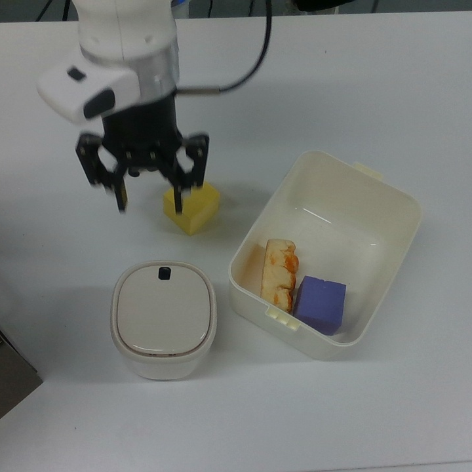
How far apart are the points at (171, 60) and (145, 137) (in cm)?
8.1
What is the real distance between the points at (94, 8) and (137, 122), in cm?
11.8
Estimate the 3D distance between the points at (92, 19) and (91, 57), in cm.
3.6
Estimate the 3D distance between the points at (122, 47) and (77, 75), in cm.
5.0
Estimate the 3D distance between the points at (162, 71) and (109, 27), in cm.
6.3
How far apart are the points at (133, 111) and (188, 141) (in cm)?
8.4
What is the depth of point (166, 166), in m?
0.619
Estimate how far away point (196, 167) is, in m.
0.623
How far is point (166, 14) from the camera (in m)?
0.495
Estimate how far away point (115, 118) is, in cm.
55.7
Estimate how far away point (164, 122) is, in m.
0.568
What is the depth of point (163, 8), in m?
0.486
